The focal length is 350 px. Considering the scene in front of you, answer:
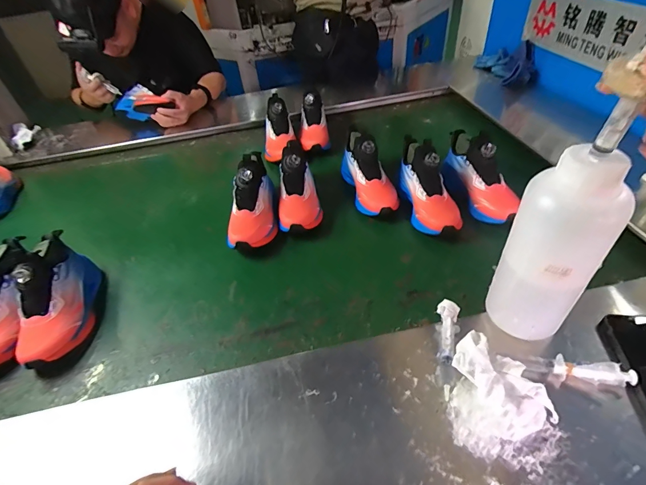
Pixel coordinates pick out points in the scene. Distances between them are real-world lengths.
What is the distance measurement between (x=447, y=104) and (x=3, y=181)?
1.18m

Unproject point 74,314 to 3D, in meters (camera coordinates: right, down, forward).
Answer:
(-0.396, 0.114, 0.550)

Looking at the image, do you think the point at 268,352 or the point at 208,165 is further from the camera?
the point at 208,165

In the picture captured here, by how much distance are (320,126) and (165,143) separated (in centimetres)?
47.8

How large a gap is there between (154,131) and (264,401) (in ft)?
2.95

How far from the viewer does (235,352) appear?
1.693 ft

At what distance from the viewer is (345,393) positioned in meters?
0.43

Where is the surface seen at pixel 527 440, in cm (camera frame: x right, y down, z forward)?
(21.9, 21.2, 37.0)

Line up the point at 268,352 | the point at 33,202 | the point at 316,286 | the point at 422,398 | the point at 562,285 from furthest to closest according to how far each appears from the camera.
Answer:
the point at 33,202 > the point at 316,286 > the point at 268,352 > the point at 422,398 > the point at 562,285

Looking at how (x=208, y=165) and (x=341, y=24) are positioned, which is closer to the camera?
(x=208, y=165)

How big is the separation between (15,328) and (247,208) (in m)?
0.41

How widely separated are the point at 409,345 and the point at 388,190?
1.129ft

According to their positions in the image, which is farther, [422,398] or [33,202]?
[33,202]

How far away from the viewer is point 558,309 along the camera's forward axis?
1.357 ft

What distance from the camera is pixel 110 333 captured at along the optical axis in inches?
22.34

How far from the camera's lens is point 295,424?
414mm

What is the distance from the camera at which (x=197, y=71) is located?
1.29m

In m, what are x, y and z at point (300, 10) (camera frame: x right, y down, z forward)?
(-0.080, -0.843, 1.252)

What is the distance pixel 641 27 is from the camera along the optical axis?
730mm

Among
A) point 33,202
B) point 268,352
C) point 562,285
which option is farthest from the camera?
point 33,202

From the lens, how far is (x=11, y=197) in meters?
0.83

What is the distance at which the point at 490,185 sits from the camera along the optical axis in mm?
661

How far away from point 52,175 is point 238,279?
744 millimetres
